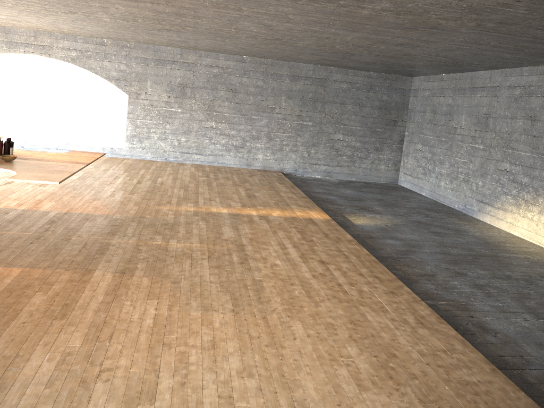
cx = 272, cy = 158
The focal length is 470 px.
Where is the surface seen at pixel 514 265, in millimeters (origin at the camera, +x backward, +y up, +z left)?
(-5590, -1281, -2891)

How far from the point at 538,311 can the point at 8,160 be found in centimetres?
500

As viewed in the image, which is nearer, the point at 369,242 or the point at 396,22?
the point at 396,22

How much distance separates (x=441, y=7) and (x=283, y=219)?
11.0 feet

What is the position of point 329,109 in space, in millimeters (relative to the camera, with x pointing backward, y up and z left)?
(-10952, 1151, -1346)

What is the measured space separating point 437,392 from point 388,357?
15.1 inches

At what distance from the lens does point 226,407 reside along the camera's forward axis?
2334mm

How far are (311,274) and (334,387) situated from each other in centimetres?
173

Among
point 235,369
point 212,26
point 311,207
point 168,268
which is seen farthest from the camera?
point 311,207

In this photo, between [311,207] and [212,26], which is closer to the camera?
[212,26]

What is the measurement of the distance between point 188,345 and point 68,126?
28.6ft

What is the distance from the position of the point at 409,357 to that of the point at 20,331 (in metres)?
2.42

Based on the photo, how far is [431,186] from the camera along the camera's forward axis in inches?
389

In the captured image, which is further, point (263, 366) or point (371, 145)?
point (371, 145)

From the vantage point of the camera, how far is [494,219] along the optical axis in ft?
25.4

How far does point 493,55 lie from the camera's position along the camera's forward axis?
6524 millimetres

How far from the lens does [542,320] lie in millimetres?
4054

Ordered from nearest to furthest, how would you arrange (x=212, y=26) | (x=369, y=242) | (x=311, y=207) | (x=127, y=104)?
(x=369, y=242) < (x=212, y=26) < (x=311, y=207) < (x=127, y=104)

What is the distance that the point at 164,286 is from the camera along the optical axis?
12.2ft

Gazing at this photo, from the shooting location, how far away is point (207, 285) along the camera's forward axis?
151 inches

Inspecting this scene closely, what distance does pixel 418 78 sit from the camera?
35.6 feet

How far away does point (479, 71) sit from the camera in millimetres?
8545

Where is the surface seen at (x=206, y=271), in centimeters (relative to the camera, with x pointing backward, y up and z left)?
(-412, -100, 58)
